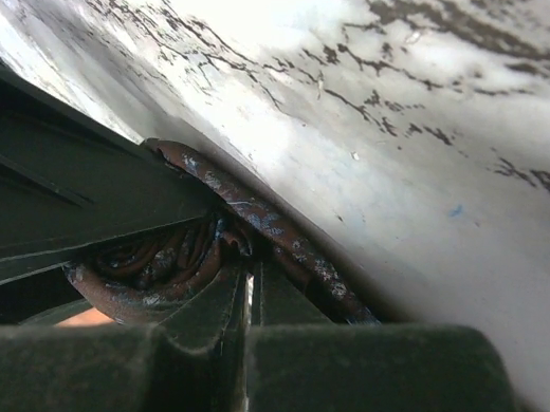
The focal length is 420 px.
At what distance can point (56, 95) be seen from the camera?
30.0 cm

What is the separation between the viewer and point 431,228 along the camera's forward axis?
72 mm

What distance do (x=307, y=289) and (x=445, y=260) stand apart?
47 mm

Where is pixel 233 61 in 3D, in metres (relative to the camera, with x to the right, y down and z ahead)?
(-0.008, -0.028, 0.080)

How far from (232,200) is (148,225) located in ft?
0.08

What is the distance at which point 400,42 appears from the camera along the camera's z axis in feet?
0.16

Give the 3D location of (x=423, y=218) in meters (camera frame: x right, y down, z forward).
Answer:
(0.025, 0.002, 0.071)

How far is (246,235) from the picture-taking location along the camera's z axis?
0.13 metres

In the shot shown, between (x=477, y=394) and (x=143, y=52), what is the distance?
4.36 inches

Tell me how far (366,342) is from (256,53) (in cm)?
5.5

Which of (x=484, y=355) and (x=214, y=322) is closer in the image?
(x=484, y=355)

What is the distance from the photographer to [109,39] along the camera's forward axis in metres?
0.12

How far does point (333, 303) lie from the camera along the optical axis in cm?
11.2

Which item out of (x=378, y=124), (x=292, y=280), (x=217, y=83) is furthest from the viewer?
(x=292, y=280)

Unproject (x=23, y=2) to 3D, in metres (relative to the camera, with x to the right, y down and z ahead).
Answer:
(-0.107, -0.087, 0.172)

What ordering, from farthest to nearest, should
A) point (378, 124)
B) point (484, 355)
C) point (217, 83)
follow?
point (217, 83)
point (378, 124)
point (484, 355)

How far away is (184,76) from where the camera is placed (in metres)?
0.10

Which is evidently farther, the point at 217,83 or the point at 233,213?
the point at 233,213

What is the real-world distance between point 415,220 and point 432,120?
0.02 m

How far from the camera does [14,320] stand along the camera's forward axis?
14.2 cm

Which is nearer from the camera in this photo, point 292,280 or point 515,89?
point 515,89

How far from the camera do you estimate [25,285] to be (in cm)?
14.7

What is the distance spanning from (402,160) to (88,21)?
0.11m
